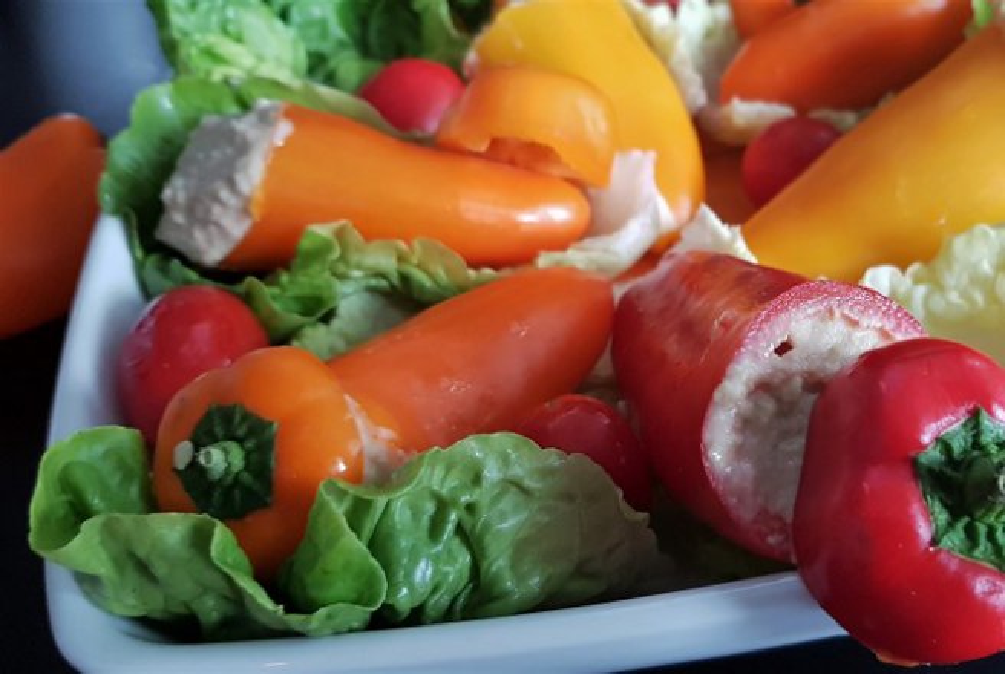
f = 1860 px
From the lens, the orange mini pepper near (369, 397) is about 0.327 metres away.
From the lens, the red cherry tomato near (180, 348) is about 0.344 metres away.
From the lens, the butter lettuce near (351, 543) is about 0.288 metres away.
